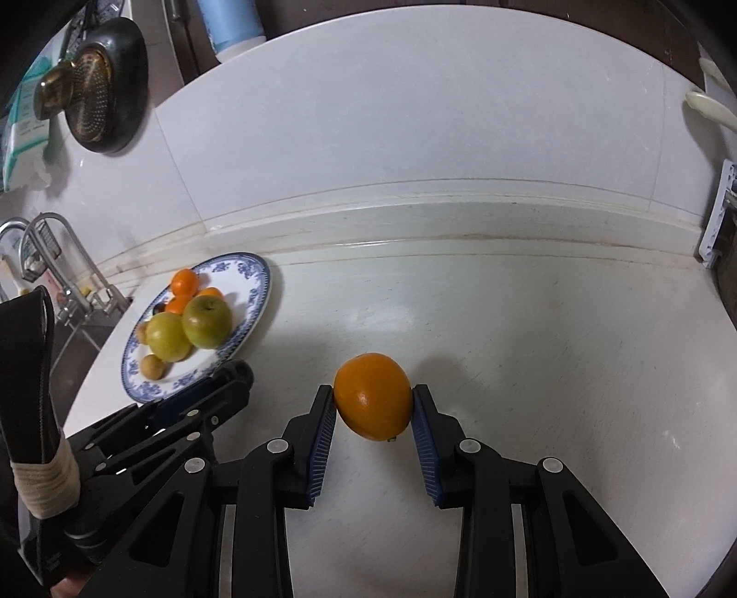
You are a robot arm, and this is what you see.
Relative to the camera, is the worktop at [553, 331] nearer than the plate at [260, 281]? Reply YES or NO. YES
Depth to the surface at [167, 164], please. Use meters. roughly 0.263 m
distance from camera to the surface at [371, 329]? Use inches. roughly 8.8 in
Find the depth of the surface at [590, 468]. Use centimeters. roughly 11.4 cm
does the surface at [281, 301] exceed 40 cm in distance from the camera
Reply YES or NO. NO
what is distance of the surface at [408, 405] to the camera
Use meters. roughly 0.110 m
